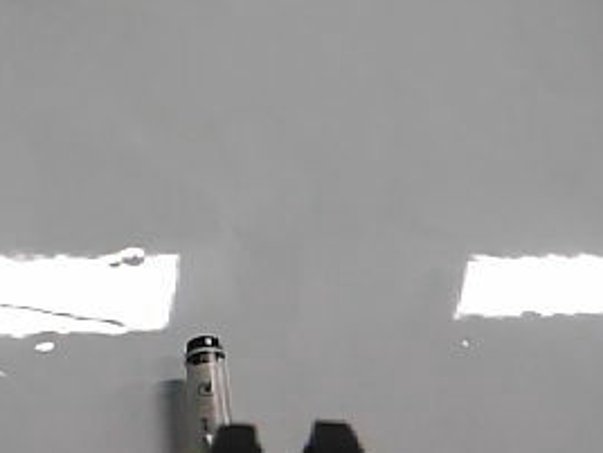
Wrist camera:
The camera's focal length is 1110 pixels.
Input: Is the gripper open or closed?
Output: The gripper is open, with a gap between its two fingertips.
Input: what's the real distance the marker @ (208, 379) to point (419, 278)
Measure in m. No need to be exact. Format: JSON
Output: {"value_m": 0.14}
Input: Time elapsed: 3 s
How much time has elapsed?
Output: 3 seconds have elapsed.
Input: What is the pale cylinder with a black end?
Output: It looks like a marker.
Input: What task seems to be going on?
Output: The gripper seems to be near a marker-like object, perhaps to pick it up.
